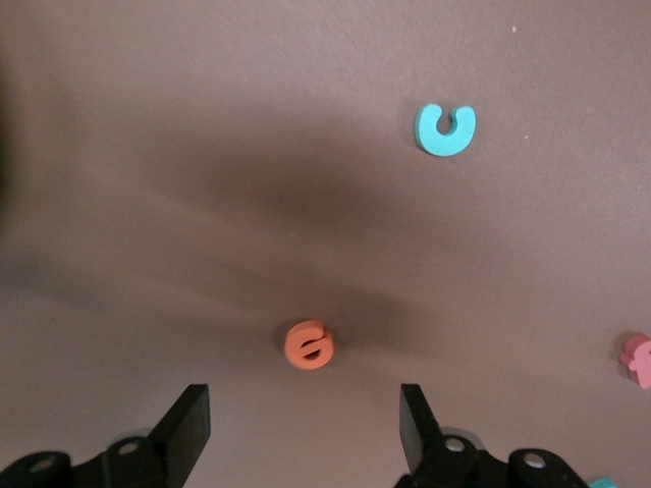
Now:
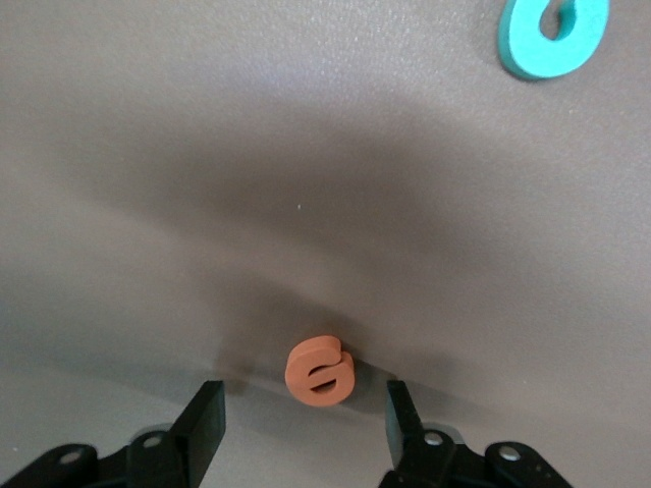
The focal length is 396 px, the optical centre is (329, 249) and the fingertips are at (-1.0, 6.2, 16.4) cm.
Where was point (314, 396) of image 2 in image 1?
[305, 362]
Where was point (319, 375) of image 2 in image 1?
[308, 347]
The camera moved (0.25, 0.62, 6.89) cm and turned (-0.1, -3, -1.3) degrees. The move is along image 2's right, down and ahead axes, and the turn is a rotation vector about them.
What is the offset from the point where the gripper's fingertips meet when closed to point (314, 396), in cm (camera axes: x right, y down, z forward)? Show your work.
Same point in image 1: (305, 362)
Lens distortion: small
Without the rotation = (305, 362) rotated by (0.1, 3, 1.3) degrees = (323, 361)
Parallax in y = 361 - 396 = -35 px
Pixels from centre = 361 - 249 = 112 px
Depth = (focal length * move down - pixels from centre * move ahead) / parallax = (396 * 0.62 - 112 * 6.89) / (-35) = (245.52 - 771.68) / (-35) = -526.16 / (-35) = 15.0 cm
Right of the camera = (x - centre x) * depth / focal length = (314 - 329) * 15.0 / 396 = -0.6 cm
Down from the camera = (y - centre y) * depth / focal length = (396 - 249) * 15.0 / 396 = 5.6 cm
From the fingertips = (right, down, depth) - fingertips = (-0.6, 5.6, 15.0) - (-1.0, 6.2, 16.4) = (0.4, -0.6, -1.4) cm
Is that point where the fingertips would close? yes
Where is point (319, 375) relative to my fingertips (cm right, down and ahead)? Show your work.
Same point in image 1: (308, 347)
Lens distortion: small
Without the rotation = (308, 347) rotated by (0.1, 3, 1.3) degrees = (327, 346)
Parallax in y = 346 - 375 = -29 px
Pixels from centre = 346 - 249 = 97 px
Depth = (focal length * move down - pixels from centre * move ahead) / parallax = (396 * 0.62 - 97 * 6.89) / (-29) = (245.52 - 668.33) / (-29) = -422.81 / (-29) = 14.6 cm
Right of the camera = (x - centre x) * depth / focal length = (319 - 329) * 14.6 / 396 = -0.4 cm
Down from the camera = (y - centre y) * depth / focal length = (375 - 249) * 14.6 / 396 = 4.6 cm
From the fingertips = (right, down, depth) - fingertips = (-0.4, 4.6, 14.6) - (-1.0, 6.2, 16.4) = (0.6, -1.6, -1.8) cm
Is that point where the fingertips would close? maybe
